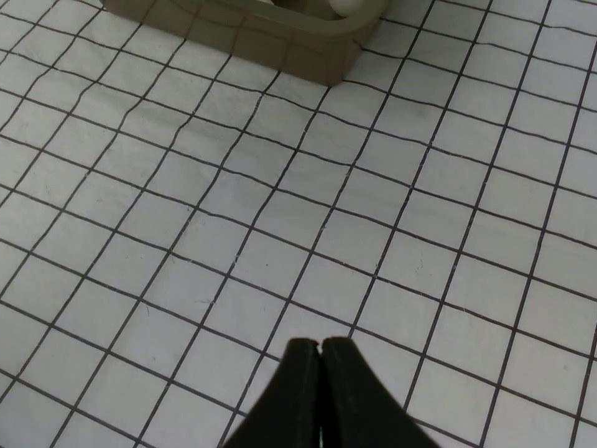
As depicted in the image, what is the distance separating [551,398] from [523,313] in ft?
0.181

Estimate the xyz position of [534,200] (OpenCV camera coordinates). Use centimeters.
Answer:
(17.2, -1.7, 41.3)

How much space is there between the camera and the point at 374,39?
502 mm

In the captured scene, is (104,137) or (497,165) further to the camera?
(104,137)

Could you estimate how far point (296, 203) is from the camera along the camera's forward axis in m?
0.426

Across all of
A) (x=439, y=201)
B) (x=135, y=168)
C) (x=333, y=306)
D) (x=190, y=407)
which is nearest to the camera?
(x=190, y=407)

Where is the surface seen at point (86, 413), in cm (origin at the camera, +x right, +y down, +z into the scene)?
(-13.5, 12.1, 35.9)

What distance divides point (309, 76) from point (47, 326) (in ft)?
0.913

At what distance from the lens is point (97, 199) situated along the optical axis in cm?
43.8

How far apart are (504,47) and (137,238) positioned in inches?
13.51

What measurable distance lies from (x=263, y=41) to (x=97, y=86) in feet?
0.505

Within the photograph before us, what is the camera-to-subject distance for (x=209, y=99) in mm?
482

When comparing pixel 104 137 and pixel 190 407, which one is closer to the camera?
pixel 190 407

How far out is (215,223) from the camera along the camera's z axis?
42.2cm

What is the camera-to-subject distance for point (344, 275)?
1.293 feet

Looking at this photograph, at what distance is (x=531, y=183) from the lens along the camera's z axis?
1.378 ft

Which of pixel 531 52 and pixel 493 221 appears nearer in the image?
pixel 493 221

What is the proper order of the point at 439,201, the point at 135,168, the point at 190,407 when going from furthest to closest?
the point at 135,168 > the point at 439,201 > the point at 190,407

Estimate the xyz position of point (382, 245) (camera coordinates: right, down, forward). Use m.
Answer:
(0.060, 0.015, 0.404)

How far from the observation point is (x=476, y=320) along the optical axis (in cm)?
37.3

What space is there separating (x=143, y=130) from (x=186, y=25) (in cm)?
10.4

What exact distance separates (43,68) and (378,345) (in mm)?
384

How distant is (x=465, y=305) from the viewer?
378mm
